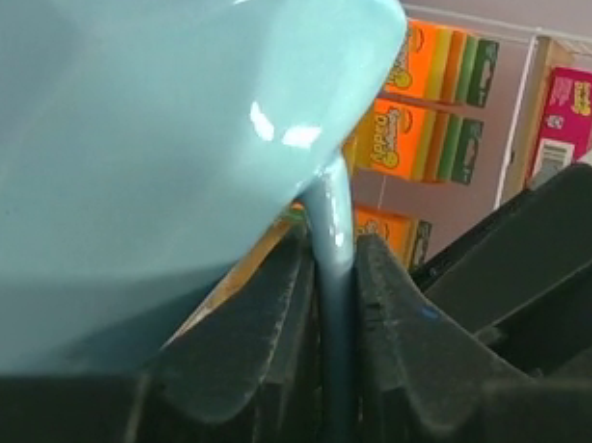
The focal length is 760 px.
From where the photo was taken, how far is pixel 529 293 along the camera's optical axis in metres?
0.169

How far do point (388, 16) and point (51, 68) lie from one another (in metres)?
0.046

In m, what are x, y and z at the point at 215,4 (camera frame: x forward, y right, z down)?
(0.092, -0.010, -0.027)

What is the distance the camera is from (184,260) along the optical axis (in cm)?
10.6

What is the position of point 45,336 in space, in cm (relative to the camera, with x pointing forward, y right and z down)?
(10.5, -3.3, 1.5)

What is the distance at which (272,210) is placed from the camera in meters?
0.107

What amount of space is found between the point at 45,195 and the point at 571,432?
78mm

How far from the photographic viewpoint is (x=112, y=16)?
9.1 cm

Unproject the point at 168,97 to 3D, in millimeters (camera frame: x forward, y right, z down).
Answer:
(94, -16, -16)

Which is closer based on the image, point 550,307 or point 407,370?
point 407,370

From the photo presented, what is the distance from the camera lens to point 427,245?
2.535 feet

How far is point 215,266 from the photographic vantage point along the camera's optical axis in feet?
0.358

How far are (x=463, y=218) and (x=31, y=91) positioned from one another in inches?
27.33

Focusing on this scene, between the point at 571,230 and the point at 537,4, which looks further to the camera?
the point at 537,4

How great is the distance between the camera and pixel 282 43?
0.317 feet

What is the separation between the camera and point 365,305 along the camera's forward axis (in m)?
0.101

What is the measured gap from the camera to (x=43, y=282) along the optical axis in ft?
0.333

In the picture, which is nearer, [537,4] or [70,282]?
[70,282]

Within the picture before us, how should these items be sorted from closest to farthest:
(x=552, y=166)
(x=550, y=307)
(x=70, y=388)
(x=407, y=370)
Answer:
(x=70, y=388), (x=407, y=370), (x=550, y=307), (x=552, y=166)

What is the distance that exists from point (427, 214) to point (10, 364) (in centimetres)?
68.4

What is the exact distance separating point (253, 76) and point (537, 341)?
10.6 centimetres

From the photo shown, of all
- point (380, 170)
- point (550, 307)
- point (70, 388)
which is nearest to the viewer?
point (70, 388)
